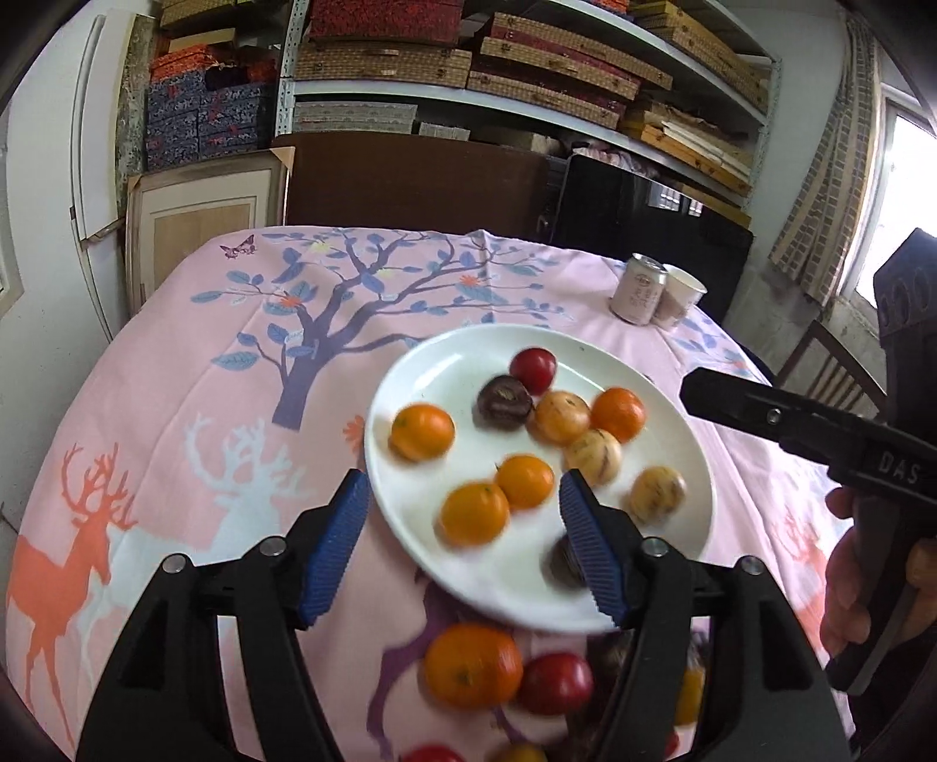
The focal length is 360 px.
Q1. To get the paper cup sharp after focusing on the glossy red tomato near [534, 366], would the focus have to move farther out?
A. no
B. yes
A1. B

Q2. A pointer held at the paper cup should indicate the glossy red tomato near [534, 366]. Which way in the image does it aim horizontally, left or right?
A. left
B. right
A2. A

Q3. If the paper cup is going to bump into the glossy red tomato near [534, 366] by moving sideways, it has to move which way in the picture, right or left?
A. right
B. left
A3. B

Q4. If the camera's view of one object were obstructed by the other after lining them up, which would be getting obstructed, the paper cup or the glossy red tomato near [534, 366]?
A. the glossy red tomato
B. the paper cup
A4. B

